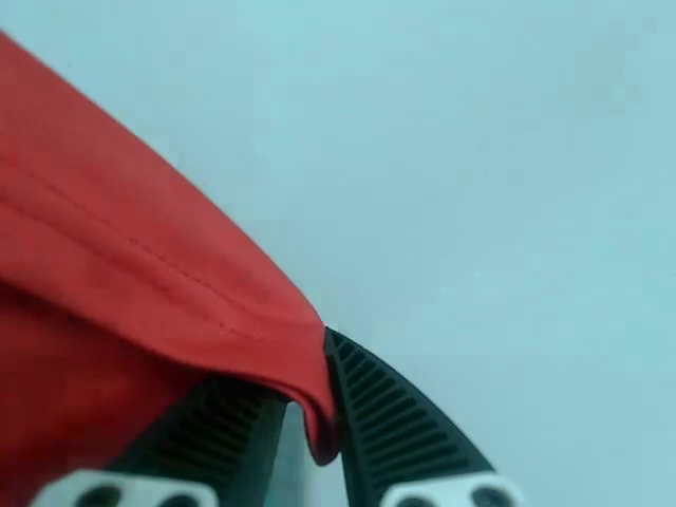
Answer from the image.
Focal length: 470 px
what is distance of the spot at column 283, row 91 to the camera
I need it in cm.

48.0 centimetres

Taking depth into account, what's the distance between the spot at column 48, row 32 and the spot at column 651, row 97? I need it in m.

0.592 metres

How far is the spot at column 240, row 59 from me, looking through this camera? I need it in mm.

457 millimetres

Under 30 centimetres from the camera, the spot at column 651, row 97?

Nope

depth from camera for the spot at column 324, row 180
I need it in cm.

55.6 centimetres

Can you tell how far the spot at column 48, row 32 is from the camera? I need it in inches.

17.1 inches

